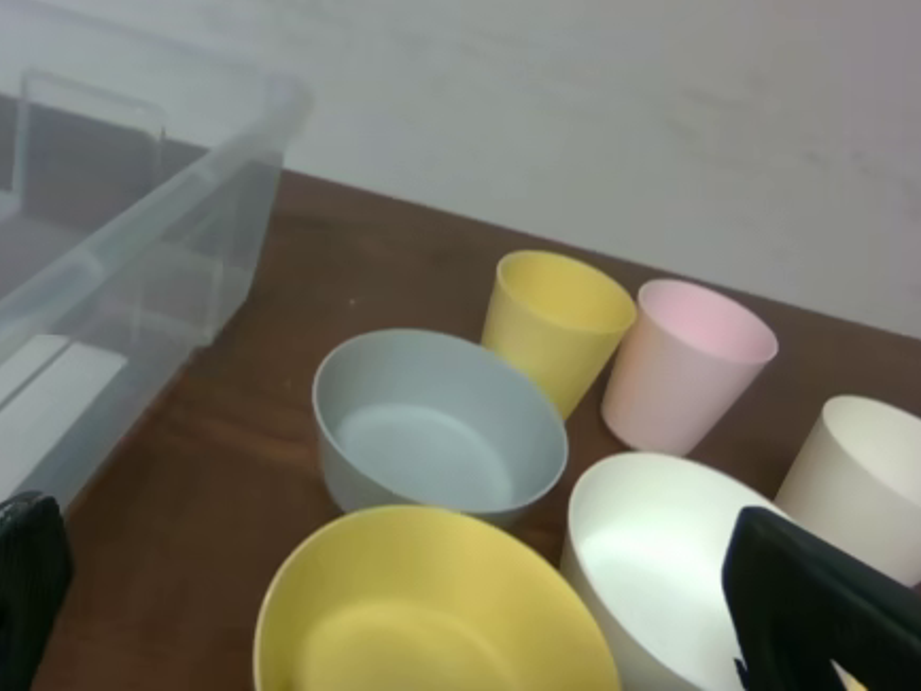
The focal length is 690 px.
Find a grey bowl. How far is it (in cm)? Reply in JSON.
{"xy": [442, 427], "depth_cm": 37.0}
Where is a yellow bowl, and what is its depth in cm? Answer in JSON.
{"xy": [419, 605], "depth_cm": 27.2}
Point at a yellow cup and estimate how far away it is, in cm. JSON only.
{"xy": [565, 327], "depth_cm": 33.5}
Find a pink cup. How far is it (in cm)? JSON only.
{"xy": [697, 350], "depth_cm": 34.3}
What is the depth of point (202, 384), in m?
0.361
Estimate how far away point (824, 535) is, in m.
0.311
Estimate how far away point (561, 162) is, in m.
0.585
